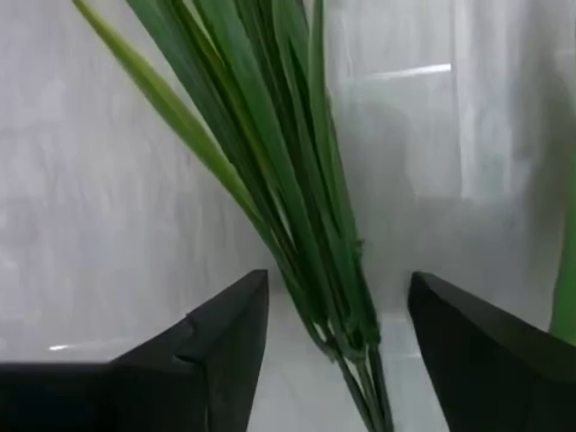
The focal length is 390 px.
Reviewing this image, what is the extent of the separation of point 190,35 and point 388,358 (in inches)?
3.88

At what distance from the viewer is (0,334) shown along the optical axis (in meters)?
0.128

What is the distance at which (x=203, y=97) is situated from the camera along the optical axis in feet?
0.307

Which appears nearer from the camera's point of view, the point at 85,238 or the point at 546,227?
the point at 546,227

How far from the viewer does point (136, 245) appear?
4.54 inches

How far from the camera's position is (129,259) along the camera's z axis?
0.116 meters

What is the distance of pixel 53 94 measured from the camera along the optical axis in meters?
0.112

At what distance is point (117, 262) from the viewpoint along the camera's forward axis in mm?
117

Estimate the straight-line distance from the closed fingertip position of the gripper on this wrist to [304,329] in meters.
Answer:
0.018

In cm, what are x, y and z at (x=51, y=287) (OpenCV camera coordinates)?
(-7.3, 2.2, 12.2)

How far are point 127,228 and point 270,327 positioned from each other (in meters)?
0.050

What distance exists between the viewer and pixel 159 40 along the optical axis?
0.319 feet

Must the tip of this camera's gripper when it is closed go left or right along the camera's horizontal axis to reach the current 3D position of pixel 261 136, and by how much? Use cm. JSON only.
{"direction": "left", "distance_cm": 2.2}

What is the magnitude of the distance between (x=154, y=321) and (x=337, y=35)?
0.315ft

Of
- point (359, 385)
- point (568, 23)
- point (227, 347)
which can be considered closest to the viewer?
point (227, 347)

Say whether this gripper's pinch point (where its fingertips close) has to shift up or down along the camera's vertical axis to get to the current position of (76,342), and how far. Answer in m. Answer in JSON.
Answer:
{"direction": "down", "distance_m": 0.021}

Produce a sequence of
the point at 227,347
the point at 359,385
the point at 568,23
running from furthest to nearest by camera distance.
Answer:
1. the point at 359,385
2. the point at 568,23
3. the point at 227,347

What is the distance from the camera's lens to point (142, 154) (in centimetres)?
11.1

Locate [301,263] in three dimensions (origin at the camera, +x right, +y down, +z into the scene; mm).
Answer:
(4, 12, 97)

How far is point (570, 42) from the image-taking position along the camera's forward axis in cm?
8.9

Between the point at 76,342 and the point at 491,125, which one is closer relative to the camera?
the point at 491,125

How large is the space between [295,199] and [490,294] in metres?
0.059

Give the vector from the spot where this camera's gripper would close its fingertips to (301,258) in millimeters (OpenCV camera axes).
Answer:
(-13, -8, -12)

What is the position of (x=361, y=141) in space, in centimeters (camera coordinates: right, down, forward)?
(1.9, -2.0, 10.0)

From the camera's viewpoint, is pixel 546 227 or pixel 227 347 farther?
pixel 546 227

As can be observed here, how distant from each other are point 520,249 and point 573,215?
0.060 ft

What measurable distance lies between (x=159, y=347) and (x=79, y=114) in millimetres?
79
